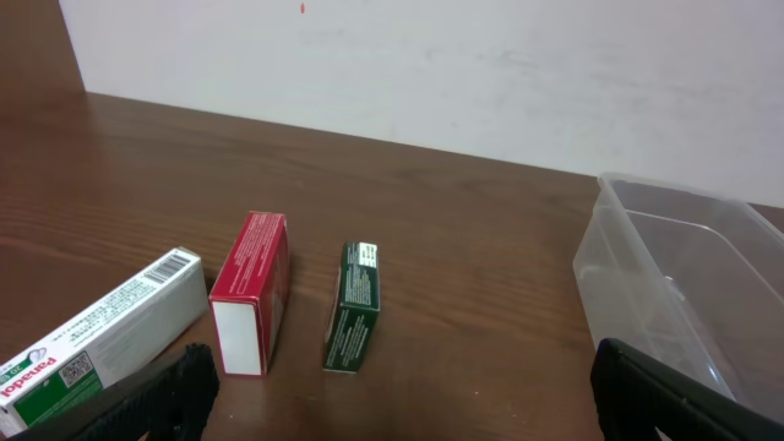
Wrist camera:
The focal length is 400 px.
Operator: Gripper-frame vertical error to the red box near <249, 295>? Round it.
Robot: The up/down offset of the red box near <249, 295> from the tool axis, in the gripper's frame, is 6 centimeters down.
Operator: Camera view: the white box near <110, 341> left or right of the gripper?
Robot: For the white box near <110, 341>, it's left.
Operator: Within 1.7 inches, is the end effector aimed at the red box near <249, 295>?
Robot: No
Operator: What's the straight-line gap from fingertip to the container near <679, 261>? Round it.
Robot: Looks like 41 centimeters.
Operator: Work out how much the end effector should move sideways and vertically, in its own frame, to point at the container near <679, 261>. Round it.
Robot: Move the gripper 28 centimeters to the right and 13 centimeters down.
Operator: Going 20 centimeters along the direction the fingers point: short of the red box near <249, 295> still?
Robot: No
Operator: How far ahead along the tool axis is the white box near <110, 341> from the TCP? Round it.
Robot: 10 centimeters from the fingertips.
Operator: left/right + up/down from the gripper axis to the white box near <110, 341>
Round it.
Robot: In gripper coordinates, pointing the fingers straight at the white box near <110, 341> calls for a shift of 16 centimeters to the left and 9 centimeters down.
